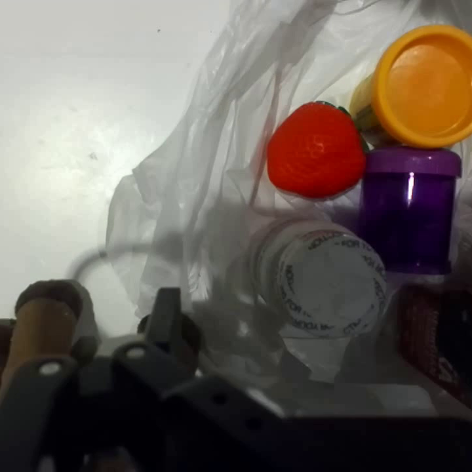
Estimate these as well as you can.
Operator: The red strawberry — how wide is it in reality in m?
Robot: Best guess: 0.045 meters.
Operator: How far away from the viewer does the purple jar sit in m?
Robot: Roughly 0.223 meters from the viewpoint.
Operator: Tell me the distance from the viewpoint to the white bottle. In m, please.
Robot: It's 0.177 meters away.
